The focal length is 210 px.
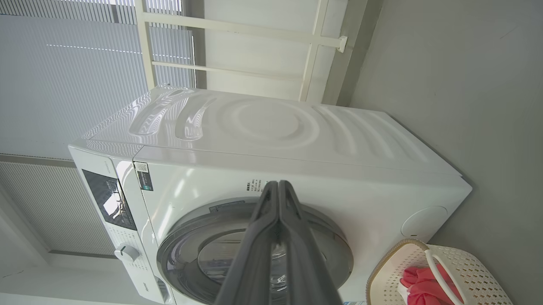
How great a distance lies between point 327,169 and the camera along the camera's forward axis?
1.488 feet

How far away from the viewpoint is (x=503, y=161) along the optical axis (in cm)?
42.5

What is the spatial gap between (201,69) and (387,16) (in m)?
1.006

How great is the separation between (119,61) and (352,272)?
5.354 feet

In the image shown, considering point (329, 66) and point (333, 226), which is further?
point (329, 66)

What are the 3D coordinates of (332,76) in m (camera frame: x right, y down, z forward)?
(0.377, -0.472, 1.352)

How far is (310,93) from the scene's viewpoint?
144.3cm

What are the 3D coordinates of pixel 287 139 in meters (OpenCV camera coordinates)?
(0.041, -0.034, 0.556)

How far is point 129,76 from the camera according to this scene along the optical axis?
134.3 centimetres

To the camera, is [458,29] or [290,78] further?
[290,78]

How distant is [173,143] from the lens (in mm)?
466

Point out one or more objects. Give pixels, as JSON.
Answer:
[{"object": "washing machine", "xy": [264, 127]}]

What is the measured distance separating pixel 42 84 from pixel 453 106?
2.122 meters

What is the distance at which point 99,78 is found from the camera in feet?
4.374

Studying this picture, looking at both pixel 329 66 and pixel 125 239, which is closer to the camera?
pixel 125 239

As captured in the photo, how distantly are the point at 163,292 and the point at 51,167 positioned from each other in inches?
64.28

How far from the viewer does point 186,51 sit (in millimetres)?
1278

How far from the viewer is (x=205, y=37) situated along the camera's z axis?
1.265 meters
